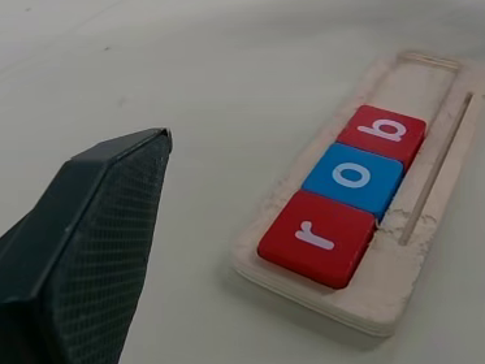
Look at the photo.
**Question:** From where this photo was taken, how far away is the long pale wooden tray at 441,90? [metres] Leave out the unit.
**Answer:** 0.255

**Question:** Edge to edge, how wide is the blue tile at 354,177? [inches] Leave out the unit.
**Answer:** 1.2

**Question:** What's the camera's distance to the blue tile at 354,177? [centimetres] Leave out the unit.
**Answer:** 18.8

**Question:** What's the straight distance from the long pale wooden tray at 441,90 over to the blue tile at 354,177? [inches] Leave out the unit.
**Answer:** 3.6

